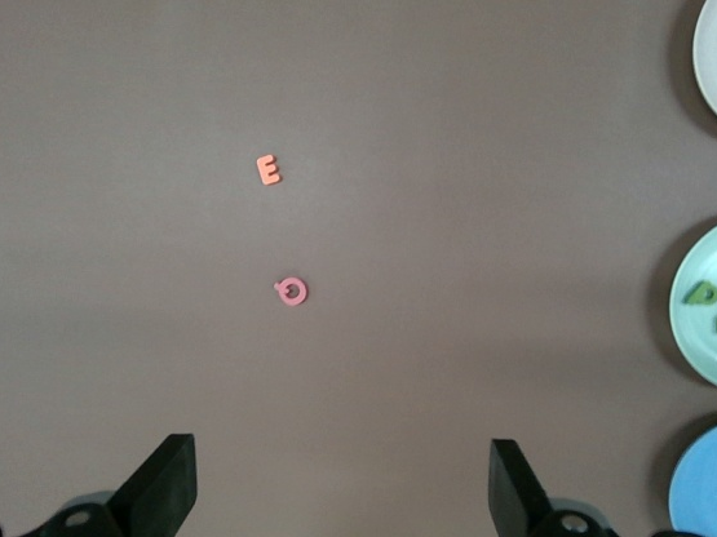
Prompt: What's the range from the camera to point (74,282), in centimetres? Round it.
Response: 64 centimetres

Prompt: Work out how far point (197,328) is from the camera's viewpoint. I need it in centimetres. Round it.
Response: 62 centimetres

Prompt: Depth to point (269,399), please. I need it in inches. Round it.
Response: 24 inches

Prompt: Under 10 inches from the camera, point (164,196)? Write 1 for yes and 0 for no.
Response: 0

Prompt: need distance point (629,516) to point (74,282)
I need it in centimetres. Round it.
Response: 73 centimetres

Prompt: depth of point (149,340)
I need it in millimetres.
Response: 630 millimetres

